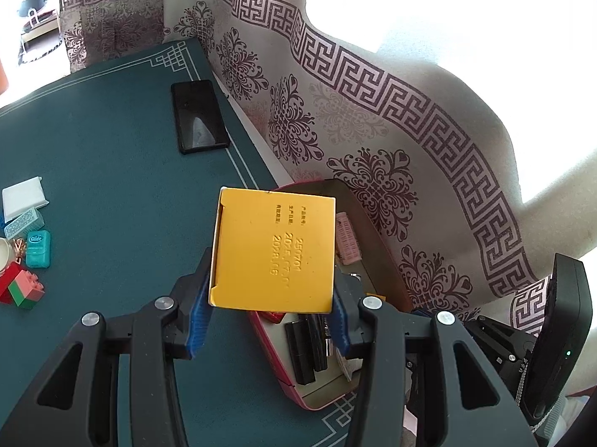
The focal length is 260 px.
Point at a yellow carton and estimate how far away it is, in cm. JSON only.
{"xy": [273, 251], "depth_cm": 9.1}
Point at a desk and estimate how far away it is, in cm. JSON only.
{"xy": [110, 160], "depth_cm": 32.9}
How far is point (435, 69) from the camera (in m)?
0.17
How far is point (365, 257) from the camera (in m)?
0.33
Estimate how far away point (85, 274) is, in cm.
24.5
